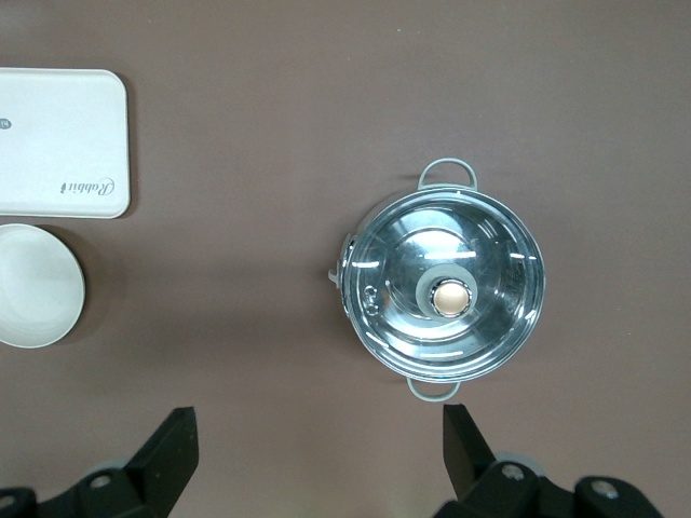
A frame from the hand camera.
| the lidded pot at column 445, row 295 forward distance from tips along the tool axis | 29.2 centimeters |
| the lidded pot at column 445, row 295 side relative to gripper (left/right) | Right |
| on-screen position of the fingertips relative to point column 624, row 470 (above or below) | Above |
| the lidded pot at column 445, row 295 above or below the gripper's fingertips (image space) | Above |
